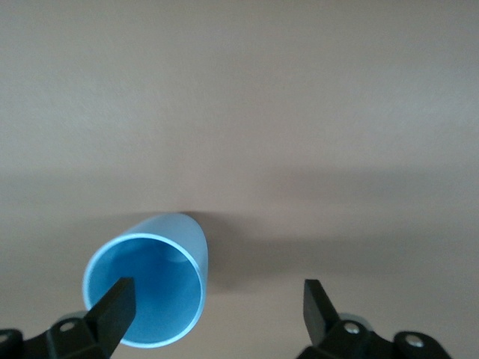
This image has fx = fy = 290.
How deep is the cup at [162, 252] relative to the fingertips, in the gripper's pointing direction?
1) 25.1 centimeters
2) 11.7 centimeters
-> 2
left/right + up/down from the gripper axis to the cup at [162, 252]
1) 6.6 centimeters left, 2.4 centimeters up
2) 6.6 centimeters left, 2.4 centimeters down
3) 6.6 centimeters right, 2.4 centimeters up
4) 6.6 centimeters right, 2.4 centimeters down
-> 2
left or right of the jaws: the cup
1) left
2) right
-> 1
